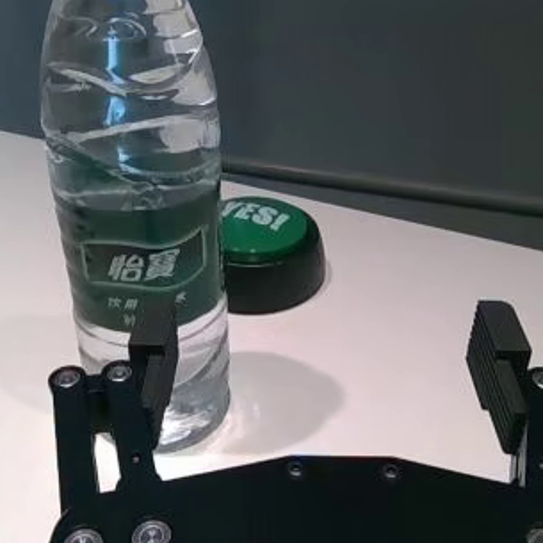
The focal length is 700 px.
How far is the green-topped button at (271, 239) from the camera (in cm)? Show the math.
Physical size ~ 6.6 cm
Opposite edges: (268, 198), (278, 308)
Apparent size = sqrt((278 - 268)**2 + (308 - 198)**2) = 110 px
Depth = focal length * physical size / apparent size = 700 * 6.6 / 110 = 42.0 cm
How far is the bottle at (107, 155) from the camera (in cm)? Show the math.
Physical size ~ 5.7 cm
Opposite edges: (48, 158), (217, 150)
Apparent size = sqrt((217 - 48)**2 + (158 - 150)**2) = 169 px
Depth = focal length * physical size / apparent size = 700 * 5.7 / 169 = 23.6 cm
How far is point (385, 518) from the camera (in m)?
0.10
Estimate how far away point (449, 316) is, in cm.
39.3
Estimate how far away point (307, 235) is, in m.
0.40
